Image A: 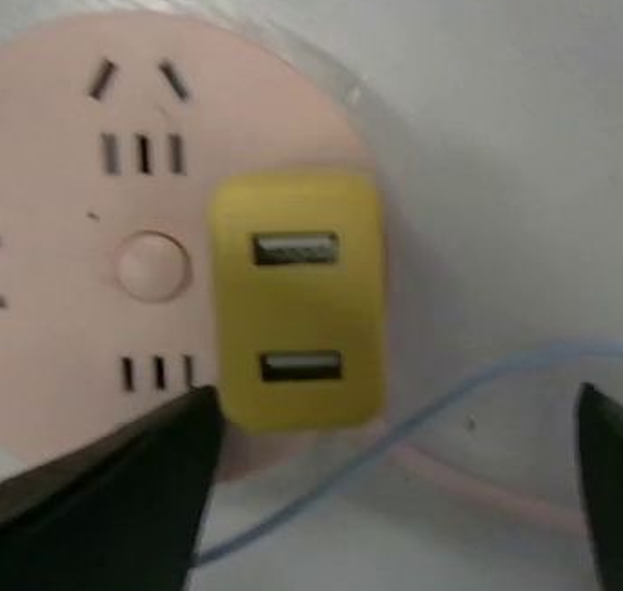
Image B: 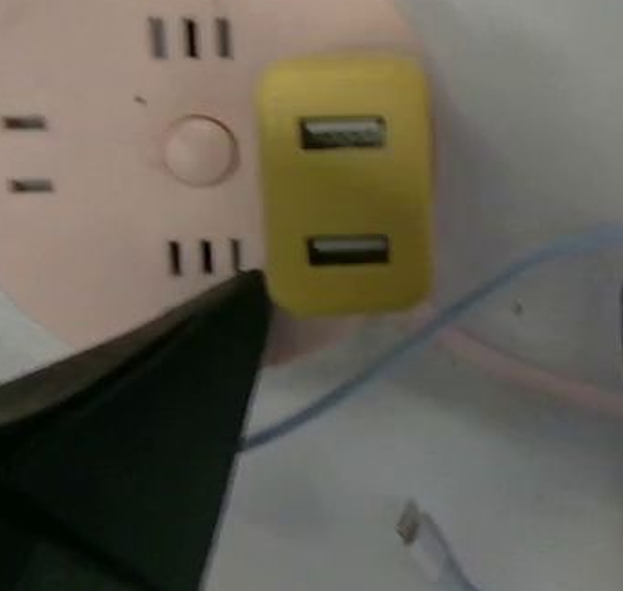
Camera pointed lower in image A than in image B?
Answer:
no
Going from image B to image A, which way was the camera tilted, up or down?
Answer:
up
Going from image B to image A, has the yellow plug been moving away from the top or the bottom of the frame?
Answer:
the top
